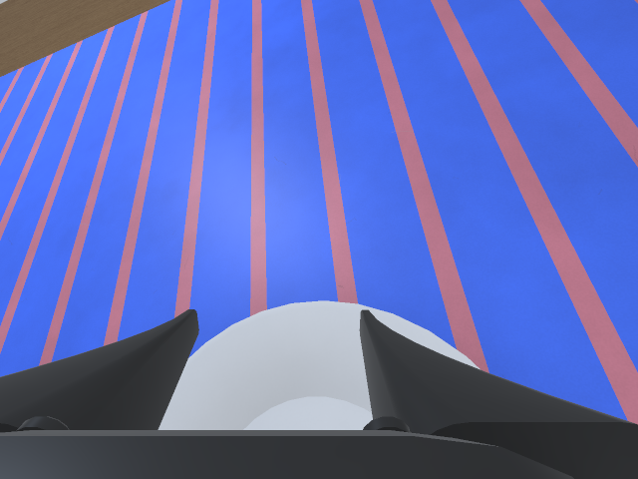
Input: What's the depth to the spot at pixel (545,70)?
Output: approx. 0.178 metres
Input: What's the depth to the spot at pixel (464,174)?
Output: approx. 0.166 metres
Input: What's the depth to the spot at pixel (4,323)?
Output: approx. 0.221 metres
